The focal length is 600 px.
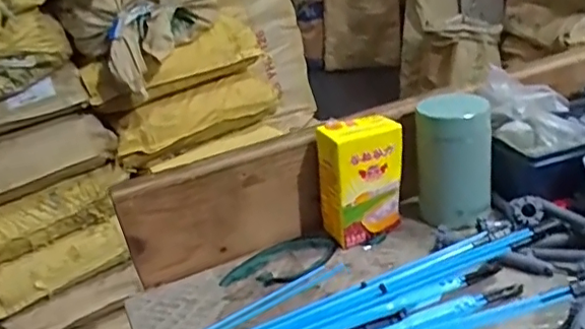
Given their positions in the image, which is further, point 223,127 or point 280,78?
point 280,78

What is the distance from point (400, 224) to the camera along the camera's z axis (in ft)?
1.822

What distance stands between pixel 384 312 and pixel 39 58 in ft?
4.230

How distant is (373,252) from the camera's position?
52.7 centimetres

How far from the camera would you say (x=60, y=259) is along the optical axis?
1379 millimetres

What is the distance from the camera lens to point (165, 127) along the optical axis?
4.684ft

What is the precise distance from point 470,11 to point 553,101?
2.015 meters

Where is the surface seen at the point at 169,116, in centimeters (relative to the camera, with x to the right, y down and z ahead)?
(-29.3, -11.4, 142.1)

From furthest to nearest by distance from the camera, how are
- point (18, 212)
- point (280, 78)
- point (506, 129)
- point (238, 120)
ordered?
1. point (280, 78)
2. point (238, 120)
3. point (18, 212)
4. point (506, 129)

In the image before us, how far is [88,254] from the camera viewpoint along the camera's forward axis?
140.9 centimetres

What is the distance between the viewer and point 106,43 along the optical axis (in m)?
1.416

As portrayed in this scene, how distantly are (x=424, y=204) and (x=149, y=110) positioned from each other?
3.154 feet

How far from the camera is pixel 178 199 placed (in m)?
0.503

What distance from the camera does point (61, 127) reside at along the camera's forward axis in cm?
142.2

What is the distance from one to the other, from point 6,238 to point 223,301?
3.387 feet

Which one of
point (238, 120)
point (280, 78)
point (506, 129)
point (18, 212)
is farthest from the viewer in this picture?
point (280, 78)

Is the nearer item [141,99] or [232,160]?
[232,160]

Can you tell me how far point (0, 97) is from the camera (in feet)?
4.189

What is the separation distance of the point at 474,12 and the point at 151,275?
2.178m

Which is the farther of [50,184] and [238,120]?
[238,120]

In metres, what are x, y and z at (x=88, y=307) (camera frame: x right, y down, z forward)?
(-0.495, 0.347, 1.458)

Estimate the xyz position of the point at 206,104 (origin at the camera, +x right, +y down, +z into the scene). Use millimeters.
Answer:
(-227, -160, 1586)

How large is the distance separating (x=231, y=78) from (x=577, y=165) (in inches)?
44.04
